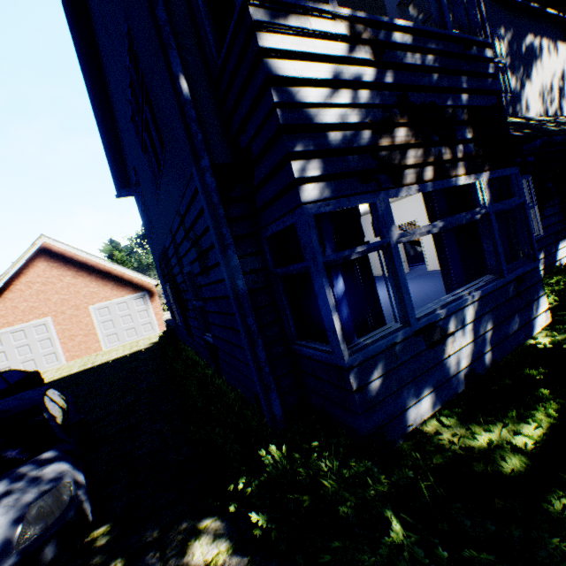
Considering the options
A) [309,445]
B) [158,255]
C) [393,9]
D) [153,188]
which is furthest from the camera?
[158,255]

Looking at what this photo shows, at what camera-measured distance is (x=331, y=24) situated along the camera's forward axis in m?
2.94

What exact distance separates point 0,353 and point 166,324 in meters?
9.56

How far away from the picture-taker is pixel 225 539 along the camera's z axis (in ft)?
9.71

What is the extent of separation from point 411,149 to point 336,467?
3528mm

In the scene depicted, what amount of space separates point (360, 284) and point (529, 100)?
321 inches

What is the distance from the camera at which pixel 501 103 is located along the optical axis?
439cm

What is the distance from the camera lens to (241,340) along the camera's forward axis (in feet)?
12.1

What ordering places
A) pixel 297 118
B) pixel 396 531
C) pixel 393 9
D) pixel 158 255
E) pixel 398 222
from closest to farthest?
pixel 396 531
pixel 297 118
pixel 393 9
pixel 158 255
pixel 398 222

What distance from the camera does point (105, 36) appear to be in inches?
261

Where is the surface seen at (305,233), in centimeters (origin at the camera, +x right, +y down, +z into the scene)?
(22, -48, 270)

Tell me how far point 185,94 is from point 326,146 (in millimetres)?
1793

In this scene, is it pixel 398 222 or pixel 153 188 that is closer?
pixel 153 188

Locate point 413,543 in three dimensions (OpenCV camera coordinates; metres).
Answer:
(0.88, 1.75, 1.90)

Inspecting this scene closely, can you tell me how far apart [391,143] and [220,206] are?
2.09 meters

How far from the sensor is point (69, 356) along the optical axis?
691 inches

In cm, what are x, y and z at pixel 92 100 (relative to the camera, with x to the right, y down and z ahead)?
(-642, -616, 954)

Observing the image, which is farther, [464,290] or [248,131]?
[464,290]

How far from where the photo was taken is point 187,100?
3234mm

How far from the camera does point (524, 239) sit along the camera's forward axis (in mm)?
4570

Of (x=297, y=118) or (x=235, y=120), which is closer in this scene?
(x=297, y=118)

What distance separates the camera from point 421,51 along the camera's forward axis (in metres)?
3.58

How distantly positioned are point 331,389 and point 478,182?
353 centimetres
